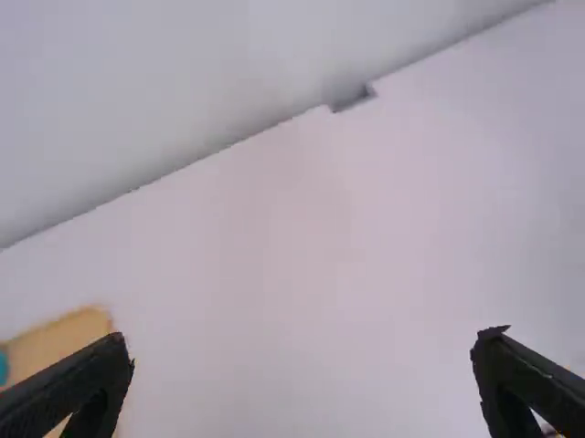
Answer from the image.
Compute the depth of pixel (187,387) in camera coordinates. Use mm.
The camera is 318 millimeters from pixel (187,387).
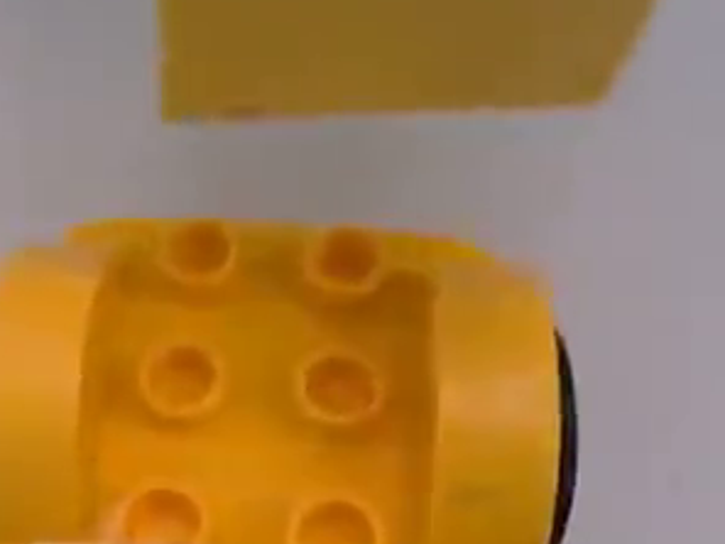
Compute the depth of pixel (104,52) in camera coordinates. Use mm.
The camera is 158 millimeters from pixel (104,52).
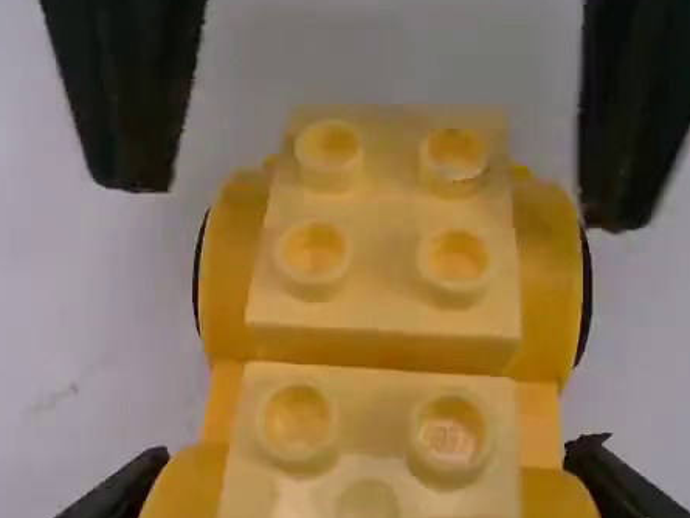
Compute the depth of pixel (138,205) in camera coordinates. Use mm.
The camera is 133 millimeters from pixel (138,205).
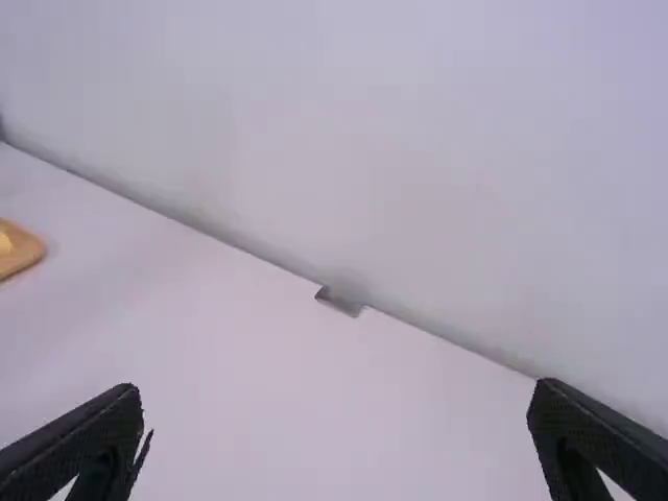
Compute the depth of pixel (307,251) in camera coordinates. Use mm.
The camera is 595 millimeters from pixel (307,251).
